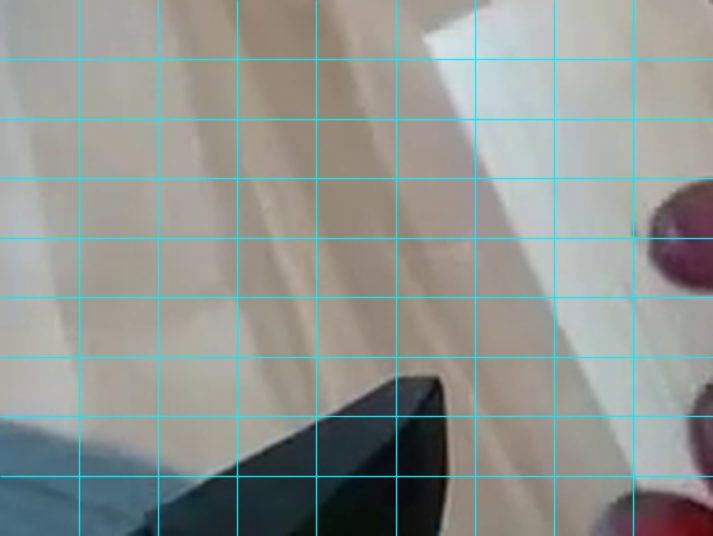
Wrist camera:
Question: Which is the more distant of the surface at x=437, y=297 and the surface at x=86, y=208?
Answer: The farther one is the surface at x=86, y=208.

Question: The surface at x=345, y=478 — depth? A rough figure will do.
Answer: Its depth is about 85 mm.

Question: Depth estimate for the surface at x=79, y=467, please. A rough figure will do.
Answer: Depth: 237 mm.

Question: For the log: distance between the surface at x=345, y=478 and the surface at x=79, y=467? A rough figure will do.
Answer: About 160 mm, straight-line.

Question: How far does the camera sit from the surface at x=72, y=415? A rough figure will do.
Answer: 245 mm.

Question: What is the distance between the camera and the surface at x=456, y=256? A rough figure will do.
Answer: About 227 mm from the camera.

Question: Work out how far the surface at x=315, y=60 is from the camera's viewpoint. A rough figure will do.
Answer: Around 266 mm.

